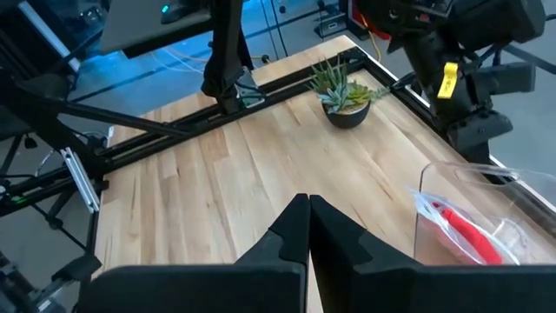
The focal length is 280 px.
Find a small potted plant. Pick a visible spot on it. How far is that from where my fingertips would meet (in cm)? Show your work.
Where the fingertips would meet: pixel (310, 205), depth ≈ 10.9 cm
Small potted plant: pixel (346, 96), depth ≈ 57.4 cm
Forward = object depth - fingertip depth = 57.4 - 10.9 = 46.5 cm
Right of the fingertips ≈ 11.8 cm
Down from the fingertips ≈ -14.3 cm
Total distance = √(forward² + right² + down²) = √(46.5² + 11.8² + (-14.3)²) = 50.1 cm
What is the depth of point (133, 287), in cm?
3.5
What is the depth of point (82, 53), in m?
2.858
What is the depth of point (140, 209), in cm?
60.2
